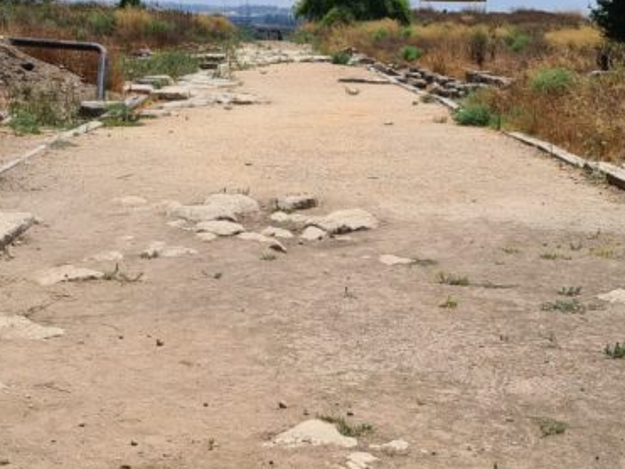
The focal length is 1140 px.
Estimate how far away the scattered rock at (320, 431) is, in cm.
422.3
